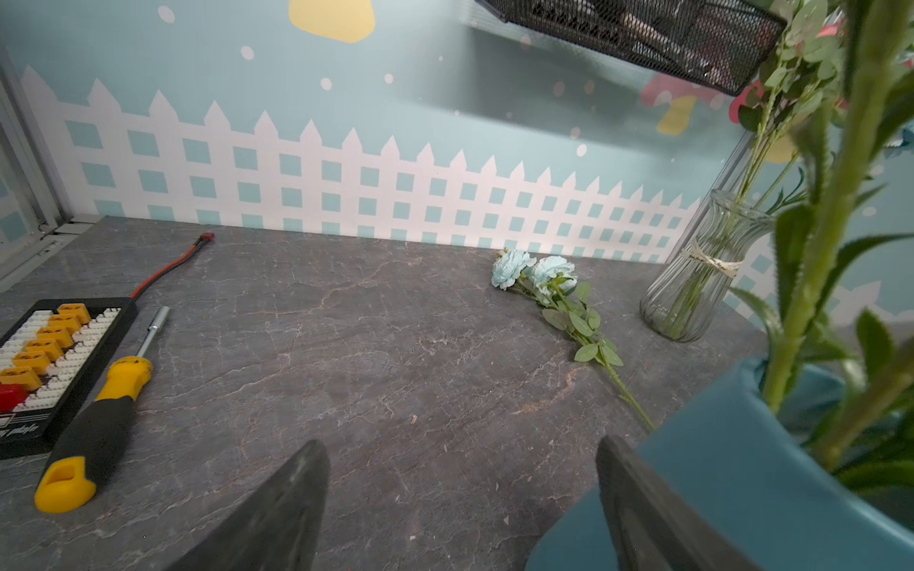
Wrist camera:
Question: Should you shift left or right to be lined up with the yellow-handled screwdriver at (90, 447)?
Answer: I'd say left.

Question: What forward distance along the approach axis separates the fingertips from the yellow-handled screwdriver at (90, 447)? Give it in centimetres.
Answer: Something like 7.8 cm.

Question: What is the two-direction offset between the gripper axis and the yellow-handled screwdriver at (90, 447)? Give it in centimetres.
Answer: It's 24.4 cm to the left and 10.0 cm down.

